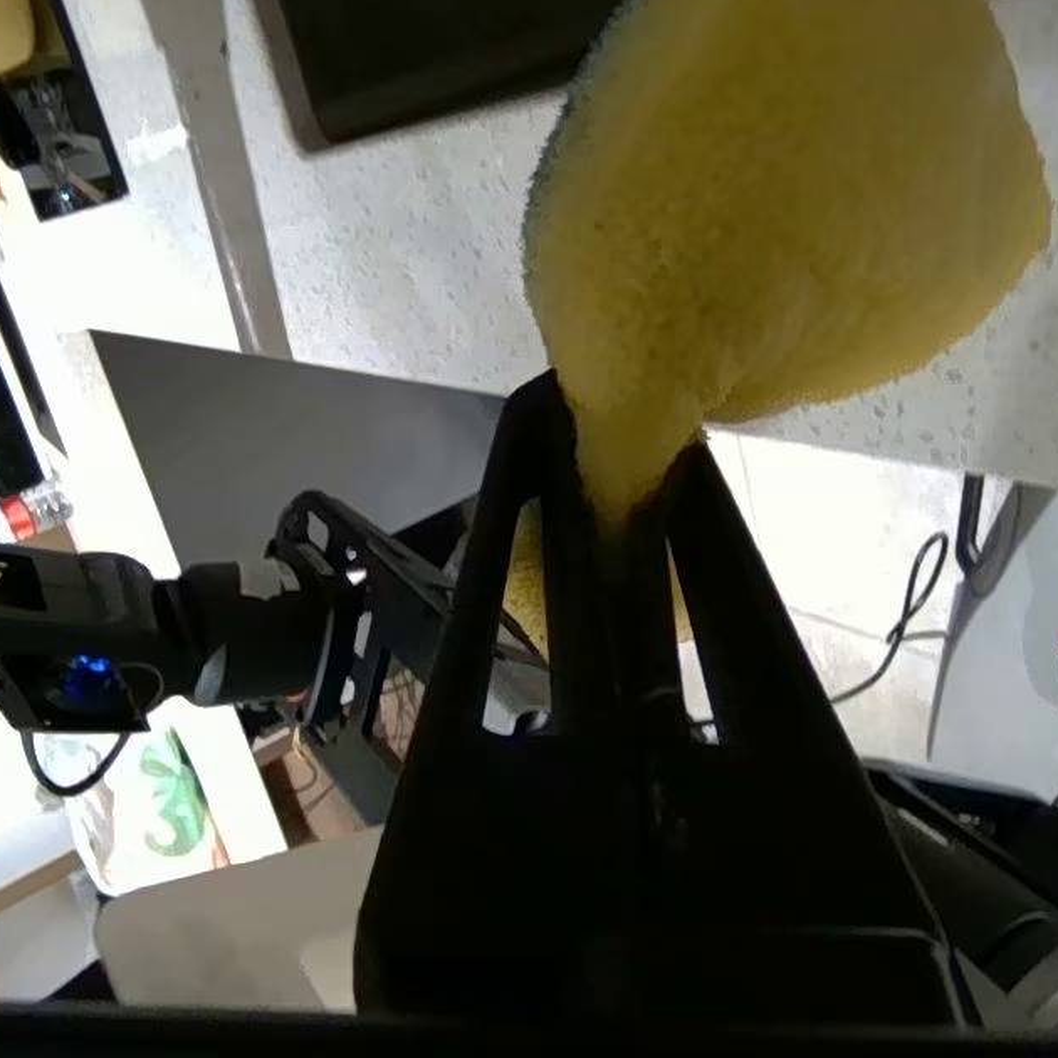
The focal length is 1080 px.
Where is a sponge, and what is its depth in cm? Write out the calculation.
Position in the image: (790, 207)
Endpoints: (526, 265), (993, 20)
Apparent size = √((993 − 526)² + (265 − 20)²) = 527 px
Actual size ≈ 5.2 cm
Depth = focal length × actual size / apparent size = 1080 × 5.2 / 527 = 10.7 cm
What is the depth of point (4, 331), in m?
1.314
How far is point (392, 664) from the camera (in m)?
0.626
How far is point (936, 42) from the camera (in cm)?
10.3
